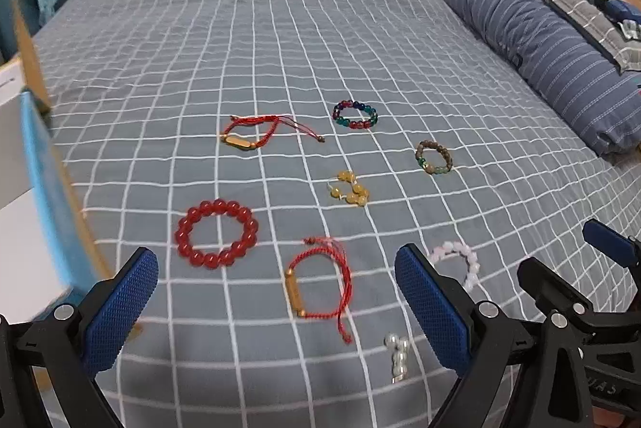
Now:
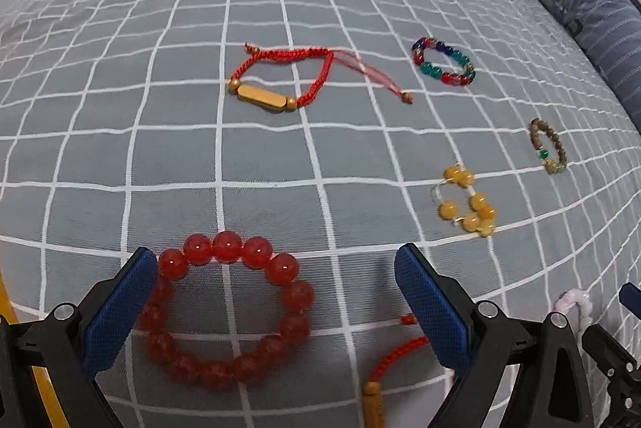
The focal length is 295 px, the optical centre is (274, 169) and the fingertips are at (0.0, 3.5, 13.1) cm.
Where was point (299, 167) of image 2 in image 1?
[255, 173]
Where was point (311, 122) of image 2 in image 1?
[263, 154]
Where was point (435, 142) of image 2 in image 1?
[335, 160]
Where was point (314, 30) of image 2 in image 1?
[271, 104]
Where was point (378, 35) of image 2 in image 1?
[312, 103]
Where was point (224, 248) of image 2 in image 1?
[218, 207]
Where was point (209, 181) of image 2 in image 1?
[212, 180]
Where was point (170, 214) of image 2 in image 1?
[193, 195]
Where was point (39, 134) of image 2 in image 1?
[114, 159]
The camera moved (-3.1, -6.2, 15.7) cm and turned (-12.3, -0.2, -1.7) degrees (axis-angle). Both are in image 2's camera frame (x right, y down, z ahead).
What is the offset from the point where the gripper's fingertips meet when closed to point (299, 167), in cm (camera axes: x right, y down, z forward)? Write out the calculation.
Same point in image 1: (255, 173)
Lens distortion: small
Corrected for the turn = (255, 173) rotated by (12.3, 0.2, 1.7) degrees = (256, 108)
Parallax in y = 108 - 167 = -59 px
Pixels from centre = 108 - 169 = -61 px
Depth = (focal length · move down - pixels from centre · move ahead) / parallax = (295 · (-6.2) - (-61) · 15.7) / (-59) = (-1829 - (-957.7)) / (-59) = -871.3 / (-59) = 14.8 cm
Right of the camera = (x - centre x) · depth / focal length = (299 - 274) · 14.8 / 295 = 1.3 cm
Down from the camera = (y - centre y) · depth / focal length = (167 - 169) · 14.8 / 295 = -0.1 cm
Offset = (right, down, depth) - fingertips = (1.3, -0.1, 14.8) - (0.0, 3.5, 13.1) = (1.3, -3.6, 1.7) cm
Between the fingers? no
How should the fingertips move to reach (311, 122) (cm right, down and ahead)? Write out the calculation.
Same point in image 1: (263, 154)
Lens distortion: small
Corrected for the turn = (263, 154) rotated by (12.3, 0.2, 1.7) degrees = (265, 88)
Parallax in x = 265 - 311 = -46 px
Pixels from centre = 265 - 274 = -9 px
Depth = (focal length · move right - pixels from centre · move ahead) / parallax = (295 · (-3.1) - (-9) · 15.7) / (-46) = (-914.5 - (-141.3)) / (-46) = -773.2 / (-46) = 16.8 cm
Right of the camera = (x - centre x) · depth / focal length = (311 - 274) · 16.8 / 295 = 2.1 cm
Down from the camera = (y - centre y) · depth / focal length = (122 - 169) · 16.8 / 295 = -2.7 cm
Offset = (right, down, depth) - fingertips = (2.1, -2.7, 16.8) - (0.0, 3.5, 13.1) = (2.1, -6.2, 3.7) cm
Between the fingers? no
